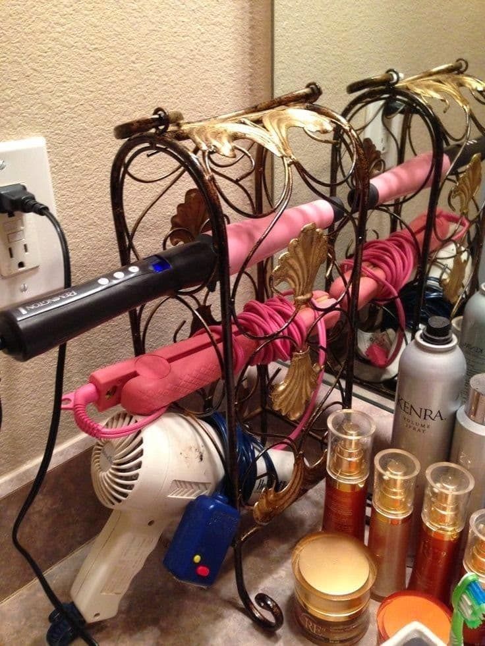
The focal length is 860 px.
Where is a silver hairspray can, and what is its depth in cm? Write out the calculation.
Location: (427, 401)
Edges: (411, 553), (437, 316)
Size in pixels = sqrt((437 - 411)^2 + (553 - 316)^2) = 238 px
True size ≈ 20.4 cm
Depth = focal length * true size / size in pixels = 860 * 20.4 / 238 = 73.7 cm
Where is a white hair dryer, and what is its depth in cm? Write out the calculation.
Location: (149, 499)
Edges: (72, 600), (209, 424)
Size in pixels = sqrt((209 - 72)^2 + (600 - 424)^2) = 223 px
True size ≈ 17.9 cm
Depth = focal length * true size / size in pixels = 860 * 17.9 / 223 = 69.0 cm
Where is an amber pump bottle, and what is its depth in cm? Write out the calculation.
Location: (391, 518)
Edges: (386, 596), (397, 448)
Size in pixels = sqrt((397 - 386)^2 + (596 - 448)^2) = 148 px
True size ≈ 12.6 cm
Depth = focal length * true size / size in pixels = 860 * 12.6 / 148 = 73.2 cm
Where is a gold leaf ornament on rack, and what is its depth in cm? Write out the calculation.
Location: (257, 130)
Edges: (190, 138), (331, 122)
Size in pixels = sqrt((331 - 190)^2 + (138 - 122)^2) = 142 px
True size ≈ 10.6 cm
Depth = focal length * true size / size in pixels = 860 * 10.6 / 142 = 64.2 cm
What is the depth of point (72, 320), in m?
0.577
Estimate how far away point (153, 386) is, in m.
0.660
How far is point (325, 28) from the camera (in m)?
0.867
